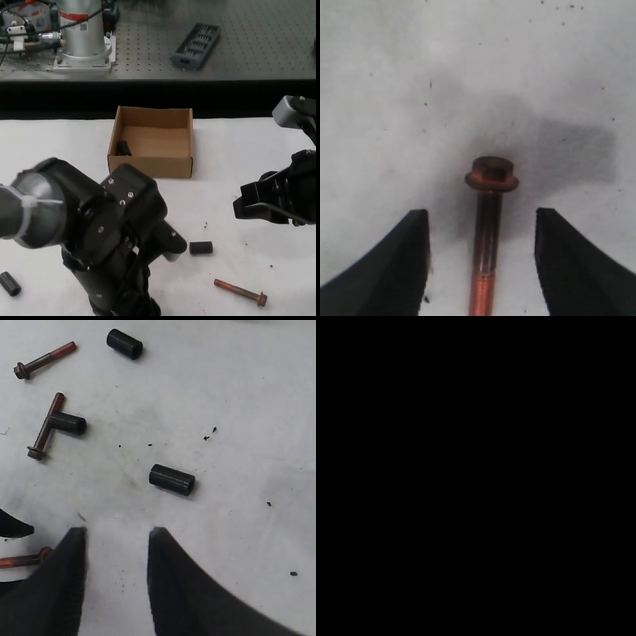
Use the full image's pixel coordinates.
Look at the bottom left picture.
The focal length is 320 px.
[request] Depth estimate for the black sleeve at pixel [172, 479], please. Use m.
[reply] 0.260 m, roughly.
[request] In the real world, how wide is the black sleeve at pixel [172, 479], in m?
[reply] It's about 0.017 m across.
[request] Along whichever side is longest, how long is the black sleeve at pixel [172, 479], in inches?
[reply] I'd put the black sleeve at pixel [172, 479] at 1.5 in.
